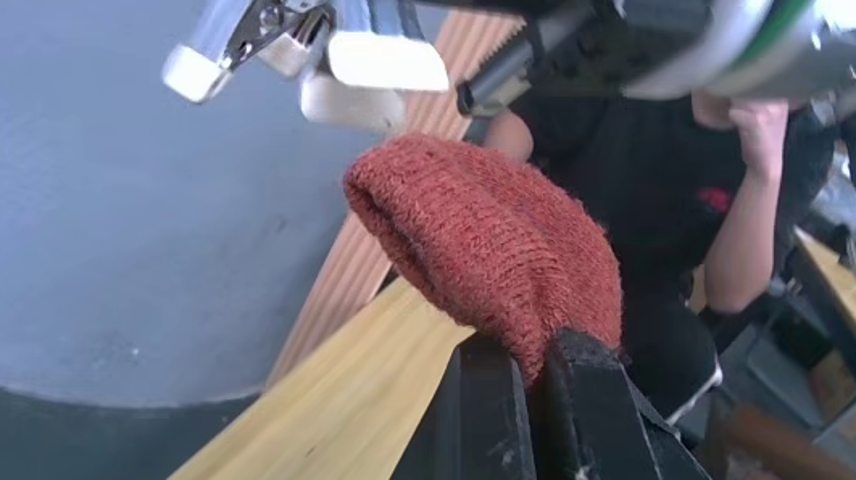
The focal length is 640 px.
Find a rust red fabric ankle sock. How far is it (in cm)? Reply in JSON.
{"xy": [474, 226], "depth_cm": 8.7}
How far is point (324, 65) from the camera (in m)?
0.125
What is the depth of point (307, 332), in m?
0.499
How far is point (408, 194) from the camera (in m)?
0.089
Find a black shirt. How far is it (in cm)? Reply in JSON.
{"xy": [656, 176], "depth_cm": 91.9}
